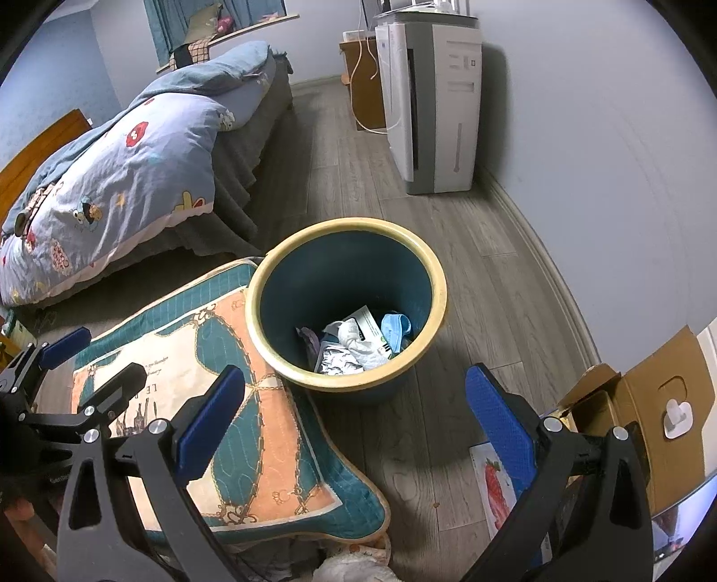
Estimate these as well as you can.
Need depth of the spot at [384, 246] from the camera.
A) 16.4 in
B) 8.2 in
A
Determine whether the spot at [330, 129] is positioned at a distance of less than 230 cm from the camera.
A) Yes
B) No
A
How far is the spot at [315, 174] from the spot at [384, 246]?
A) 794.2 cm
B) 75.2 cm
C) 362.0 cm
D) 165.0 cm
B
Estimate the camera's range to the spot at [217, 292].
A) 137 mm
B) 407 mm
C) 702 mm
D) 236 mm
B
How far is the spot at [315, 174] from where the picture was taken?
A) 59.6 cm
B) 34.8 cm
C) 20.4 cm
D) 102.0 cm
D
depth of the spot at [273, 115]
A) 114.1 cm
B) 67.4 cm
A
